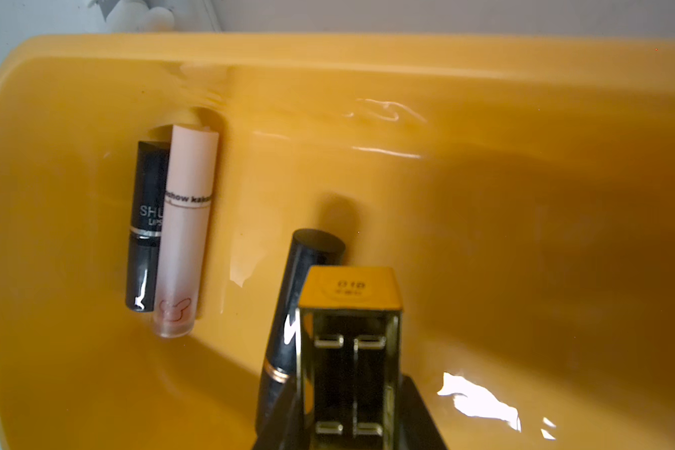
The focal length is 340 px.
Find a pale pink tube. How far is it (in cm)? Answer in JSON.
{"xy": [193, 141], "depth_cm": 13.9}
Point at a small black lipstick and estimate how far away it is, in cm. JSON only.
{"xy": [153, 151], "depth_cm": 14.8}
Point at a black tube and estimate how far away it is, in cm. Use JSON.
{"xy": [317, 248], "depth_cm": 12.1}
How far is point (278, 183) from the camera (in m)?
0.14
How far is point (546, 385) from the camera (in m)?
0.10
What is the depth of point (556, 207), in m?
0.10
